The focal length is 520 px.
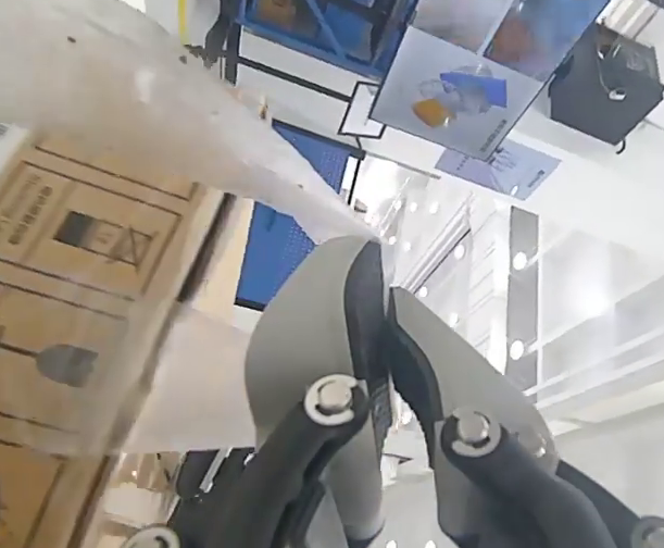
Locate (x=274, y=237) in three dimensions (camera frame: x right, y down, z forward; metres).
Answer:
(-0.388, -0.248, 3.698)

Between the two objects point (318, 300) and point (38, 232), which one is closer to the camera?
point (318, 300)

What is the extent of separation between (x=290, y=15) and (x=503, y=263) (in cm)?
303.4

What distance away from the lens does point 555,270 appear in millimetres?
5052

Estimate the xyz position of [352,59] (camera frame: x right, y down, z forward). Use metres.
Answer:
(0.133, -1.393, 3.424)

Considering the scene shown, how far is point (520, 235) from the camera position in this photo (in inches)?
200.50

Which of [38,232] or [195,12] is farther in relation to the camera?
[195,12]

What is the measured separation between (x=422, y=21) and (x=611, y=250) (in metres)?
3.44

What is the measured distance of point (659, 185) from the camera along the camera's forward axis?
3895mm

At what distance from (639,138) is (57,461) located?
186.67 inches

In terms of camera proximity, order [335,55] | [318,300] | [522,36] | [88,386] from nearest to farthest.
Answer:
1. [318,300]
2. [88,386]
3. [522,36]
4. [335,55]

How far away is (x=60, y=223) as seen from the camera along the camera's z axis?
0.526 feet

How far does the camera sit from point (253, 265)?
3579 mm

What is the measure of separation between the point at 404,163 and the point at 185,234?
4.16m

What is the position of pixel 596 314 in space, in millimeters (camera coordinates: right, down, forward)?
(2665, 411, 4935)

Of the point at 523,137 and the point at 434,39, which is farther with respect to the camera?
the point at 523,137

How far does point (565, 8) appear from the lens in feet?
7.57

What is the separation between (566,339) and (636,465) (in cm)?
142.0

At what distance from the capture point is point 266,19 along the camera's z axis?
3.39m

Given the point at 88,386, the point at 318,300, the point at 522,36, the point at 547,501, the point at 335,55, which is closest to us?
the point at 547,501

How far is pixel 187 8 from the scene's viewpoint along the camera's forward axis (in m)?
2.69

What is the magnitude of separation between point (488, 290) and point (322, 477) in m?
5.40

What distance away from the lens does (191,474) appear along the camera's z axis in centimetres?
37.3
